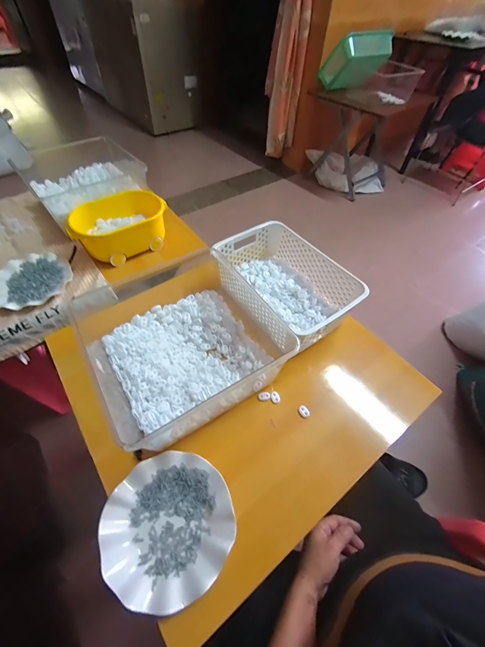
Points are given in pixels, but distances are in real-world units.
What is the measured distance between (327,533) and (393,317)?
1.410m

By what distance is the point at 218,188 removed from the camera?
6.223ft

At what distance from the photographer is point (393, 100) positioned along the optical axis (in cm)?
157.4

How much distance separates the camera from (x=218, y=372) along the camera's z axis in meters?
0.543

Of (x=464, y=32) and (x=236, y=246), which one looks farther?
(x=464, y=32)

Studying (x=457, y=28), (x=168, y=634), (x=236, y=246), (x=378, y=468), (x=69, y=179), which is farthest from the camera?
(x=457, y=28)

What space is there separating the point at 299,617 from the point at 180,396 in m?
0.358

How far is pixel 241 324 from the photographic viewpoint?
1.981ft

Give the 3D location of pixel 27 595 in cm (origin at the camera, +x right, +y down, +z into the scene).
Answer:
(-50.2, 63.5, 65.3)

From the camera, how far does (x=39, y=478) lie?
859 mm

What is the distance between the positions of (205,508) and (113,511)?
134 mm

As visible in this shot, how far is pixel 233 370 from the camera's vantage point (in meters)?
0.548

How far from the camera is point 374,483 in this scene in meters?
0.548

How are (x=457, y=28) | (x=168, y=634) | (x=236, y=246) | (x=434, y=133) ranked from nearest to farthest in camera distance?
1. (x=168, y=634)
2. (x=236, y=246)
3. (x=457, y=28)
4. (x=434, y=133)

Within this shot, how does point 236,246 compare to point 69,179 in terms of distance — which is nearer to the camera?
point 236,246

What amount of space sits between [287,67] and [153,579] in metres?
2.364

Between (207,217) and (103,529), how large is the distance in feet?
6.132

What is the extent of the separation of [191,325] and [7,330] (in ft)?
1.343

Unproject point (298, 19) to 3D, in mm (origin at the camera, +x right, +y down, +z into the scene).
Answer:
(313, -1696, 1564)

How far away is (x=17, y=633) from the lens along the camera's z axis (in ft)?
1.934

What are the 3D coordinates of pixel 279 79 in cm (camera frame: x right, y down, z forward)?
(23.2, -153.3, 176.0)

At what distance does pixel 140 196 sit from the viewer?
0.824m

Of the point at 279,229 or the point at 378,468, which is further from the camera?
the point at 279,229
